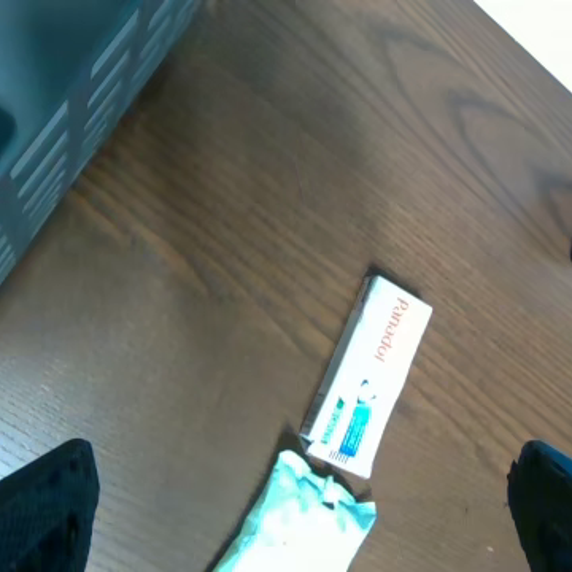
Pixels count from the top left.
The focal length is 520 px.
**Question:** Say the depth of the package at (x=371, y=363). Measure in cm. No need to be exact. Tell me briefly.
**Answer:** I'd estimate 35 cm.

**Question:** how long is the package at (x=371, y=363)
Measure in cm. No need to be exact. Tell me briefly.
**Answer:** Probably 13 cm.

